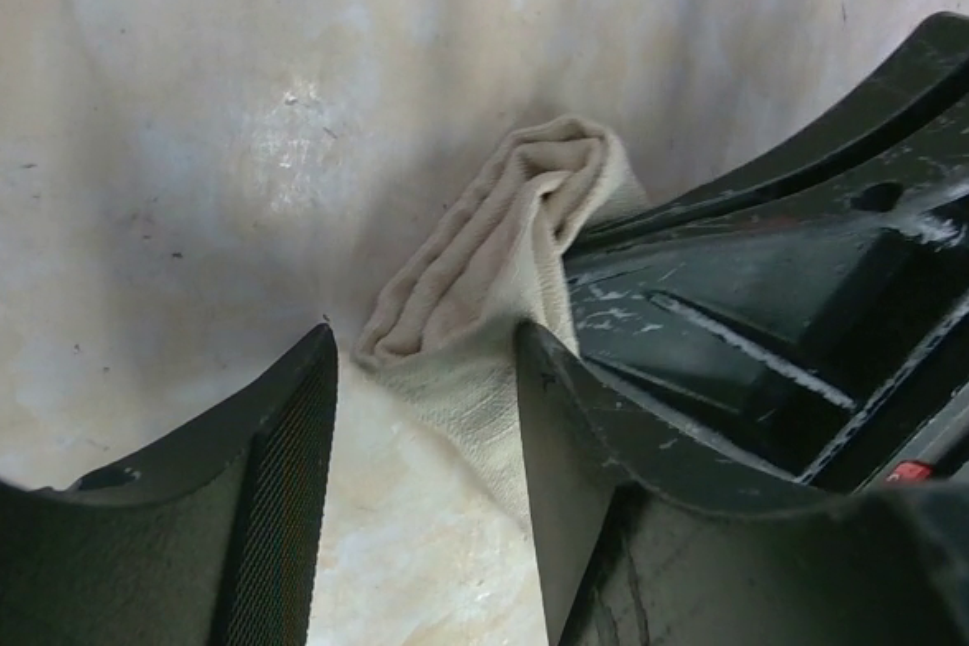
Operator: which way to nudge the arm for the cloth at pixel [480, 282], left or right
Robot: Right.
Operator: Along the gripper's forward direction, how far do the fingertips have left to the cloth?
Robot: 8 mm.
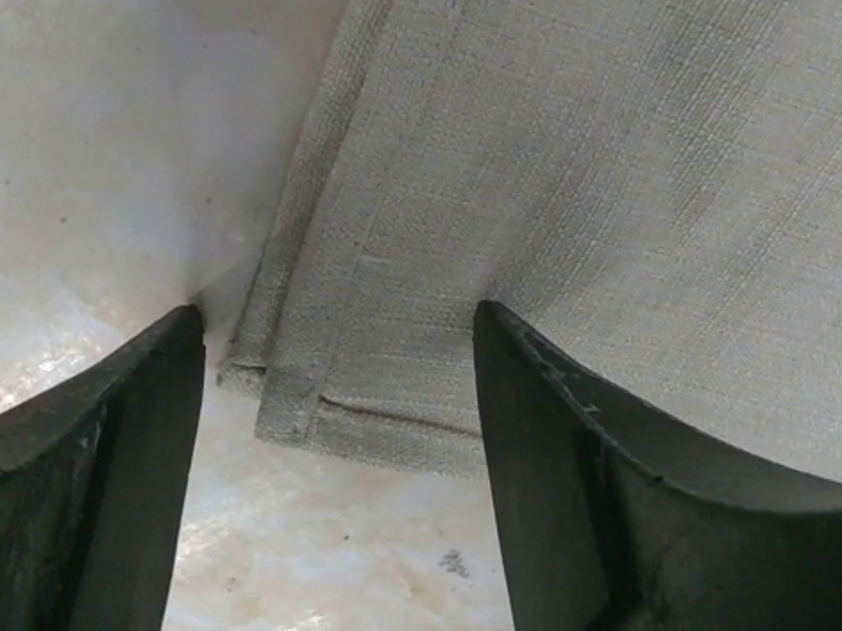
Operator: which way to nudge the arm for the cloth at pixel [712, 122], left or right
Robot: Right.
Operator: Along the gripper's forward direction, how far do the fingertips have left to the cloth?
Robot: 15 mm.
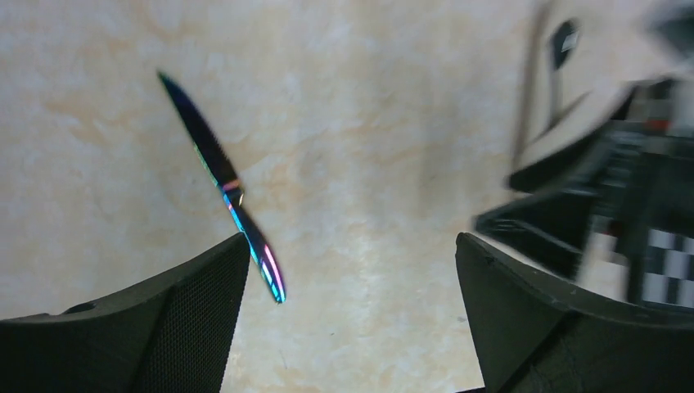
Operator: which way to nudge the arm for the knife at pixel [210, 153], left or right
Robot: Left.
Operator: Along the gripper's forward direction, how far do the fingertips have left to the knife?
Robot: 137 mm.
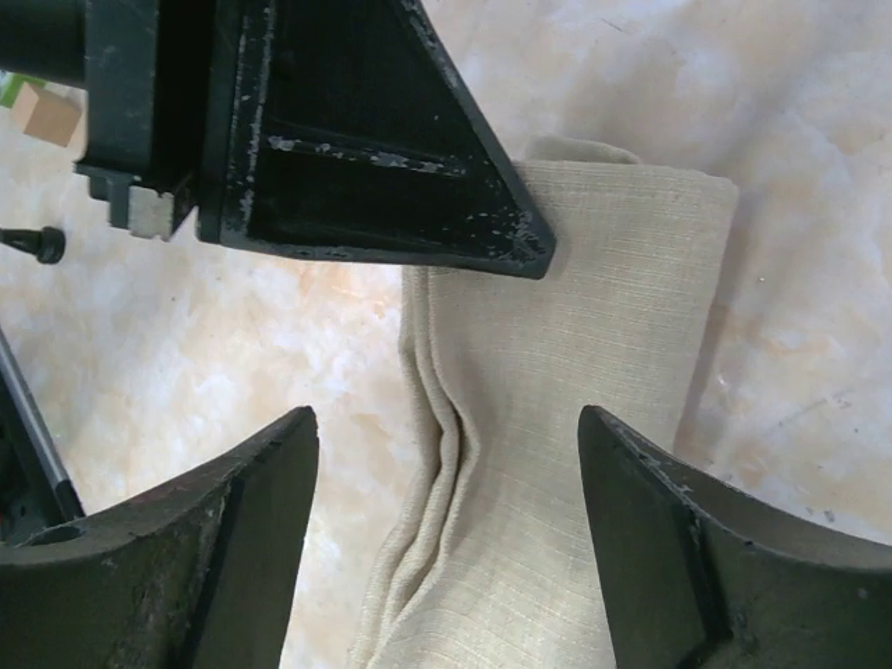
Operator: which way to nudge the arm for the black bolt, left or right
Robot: Left.
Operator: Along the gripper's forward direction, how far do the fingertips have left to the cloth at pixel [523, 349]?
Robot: 49 mm.
